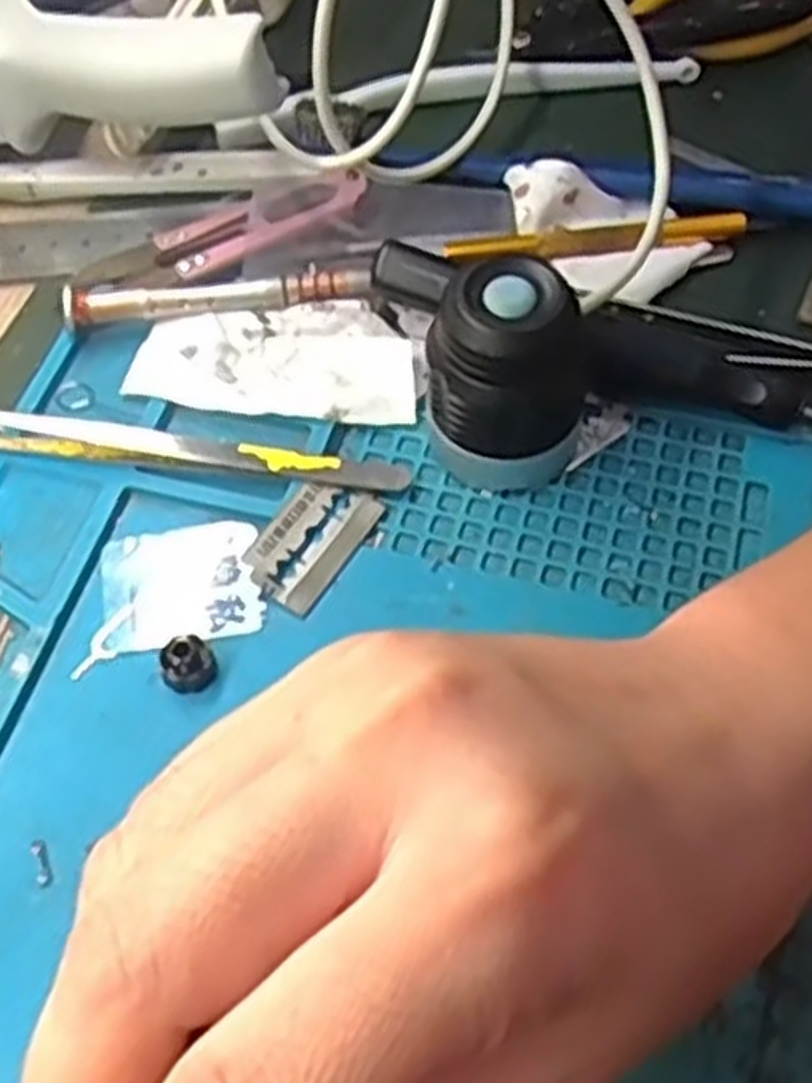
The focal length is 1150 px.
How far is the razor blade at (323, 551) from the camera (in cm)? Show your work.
Edge pixels: (369, 494), (281, 607)
Actual span ≈ 3.8 cm
Apparent span = √((369 − 281)² + (607 − 494)²) = 143 px
Distance = focal length × actual span / apparent span = 1150 × 3.8 / 143 = 30.6 cm
